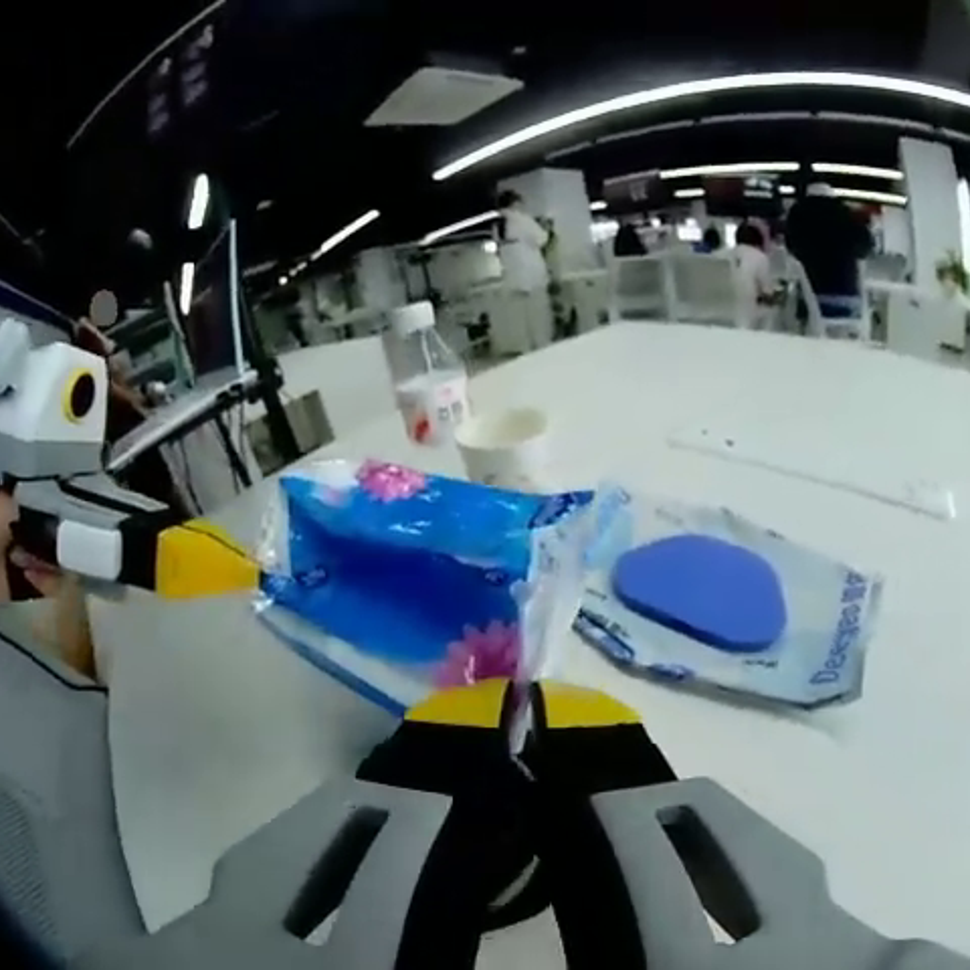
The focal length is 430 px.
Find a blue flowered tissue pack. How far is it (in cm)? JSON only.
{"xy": [411, 580], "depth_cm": 15.0}
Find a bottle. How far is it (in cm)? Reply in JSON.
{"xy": [429, 374], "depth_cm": 32.3}
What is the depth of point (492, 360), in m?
4.007
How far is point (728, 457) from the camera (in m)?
0.357
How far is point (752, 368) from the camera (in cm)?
55.6
